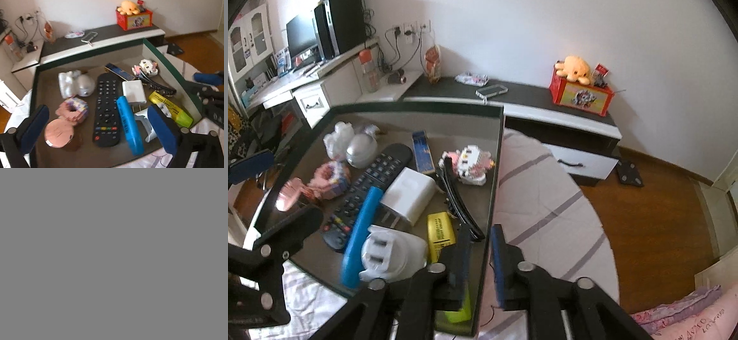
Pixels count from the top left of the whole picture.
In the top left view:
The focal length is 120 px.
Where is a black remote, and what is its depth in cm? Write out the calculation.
Position in the image: (106, 109)
Edge pixels: (95, 109), (118, 111)
Apparent size = √((118 - 95)² + (111 - 109)²) = 23 px
Actual size ≈ 4.0 cm
Distance = focal length · actual size / apparent size = 120 · 4.0 / 23 = 20.9 cm
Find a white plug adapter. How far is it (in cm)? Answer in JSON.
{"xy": [134, 92], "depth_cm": 20.7}
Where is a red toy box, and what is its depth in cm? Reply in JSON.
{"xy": [134, 20], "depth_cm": 99.7}
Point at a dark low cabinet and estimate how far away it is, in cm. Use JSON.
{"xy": [100, 38], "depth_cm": 101.2}
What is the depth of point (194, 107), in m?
0.145
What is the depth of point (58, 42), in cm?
108.4
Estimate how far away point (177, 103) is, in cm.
18.6
